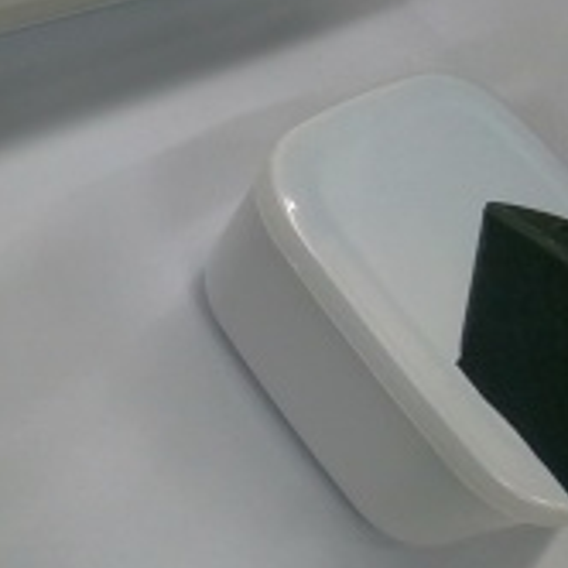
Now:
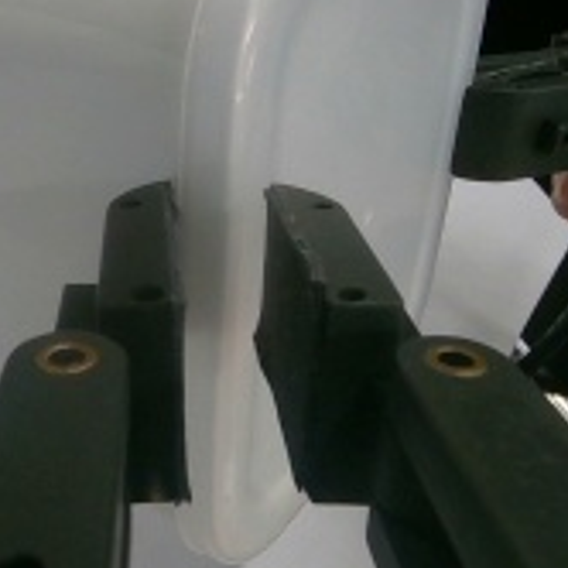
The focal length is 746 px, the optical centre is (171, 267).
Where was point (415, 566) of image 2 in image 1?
on the gripper
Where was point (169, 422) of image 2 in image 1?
on the gripper
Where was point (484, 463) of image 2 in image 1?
on the gripper
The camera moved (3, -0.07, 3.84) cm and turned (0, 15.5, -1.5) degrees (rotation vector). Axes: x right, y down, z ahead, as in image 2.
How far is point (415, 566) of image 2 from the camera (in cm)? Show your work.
In image 1: it moves with the camera, so can't triangulate
Estimated depth ≈ 7.3 cm
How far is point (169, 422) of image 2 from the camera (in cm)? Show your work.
In image 1: it moves with the camera, so can't triangulate
Estimated depth ≈ 8.8 cm
